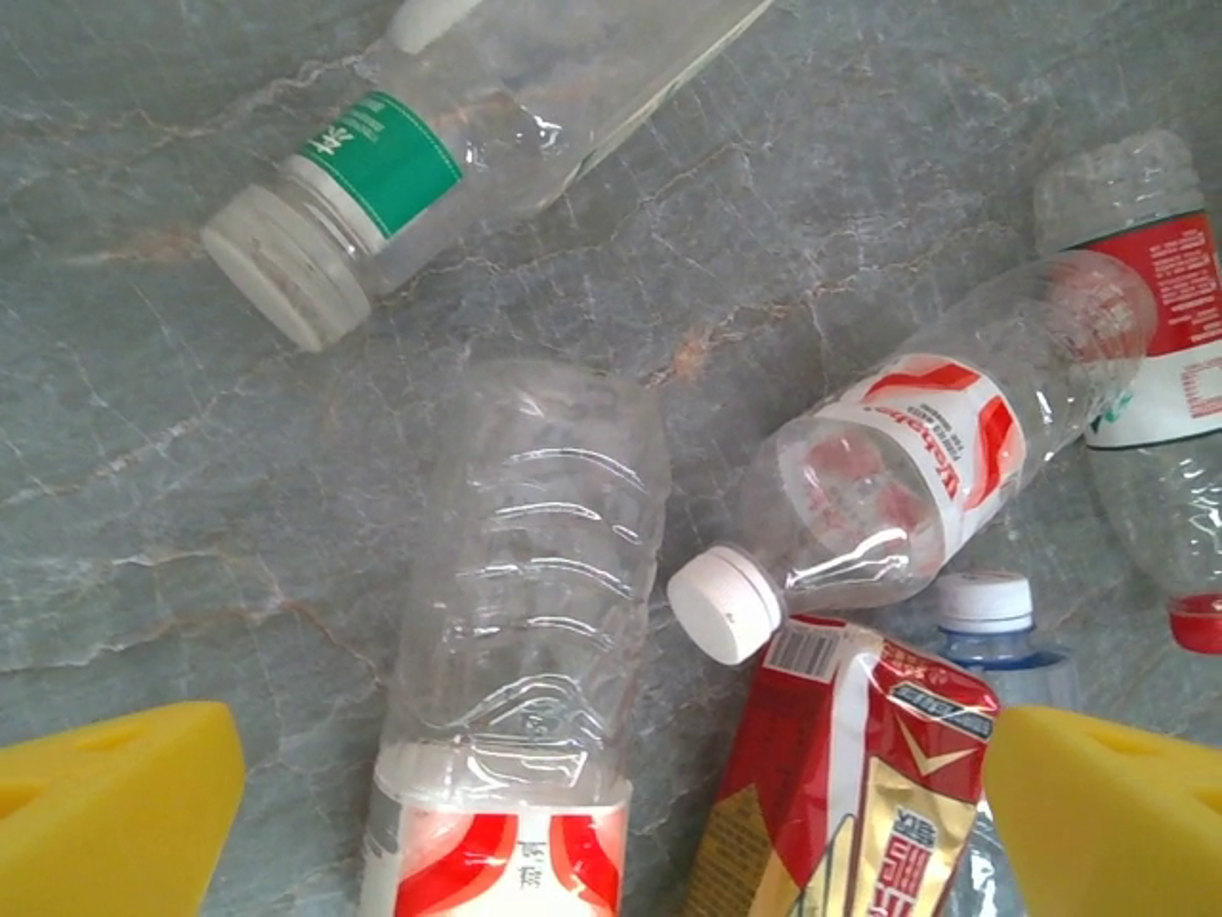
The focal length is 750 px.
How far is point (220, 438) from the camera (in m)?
0.203
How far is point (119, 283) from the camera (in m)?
0.196
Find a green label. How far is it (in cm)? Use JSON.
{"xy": [411, 161], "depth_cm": 18.2}
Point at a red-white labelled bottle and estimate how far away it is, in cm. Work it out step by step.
Position in the image: (518, 633)
Edges: (399, 632), (638, 660)
Size in pixels = sqrt((638 - 399)^2 + (660 - 632)^2) = 241 px
Real size ≈ 6.1 cm
Depth = focal length * real size / size in pixels = 750 * 6.1 / 241 = 19.0 cm
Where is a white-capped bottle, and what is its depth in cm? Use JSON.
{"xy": [898, 480], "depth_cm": 22.4}
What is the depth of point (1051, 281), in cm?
27.7
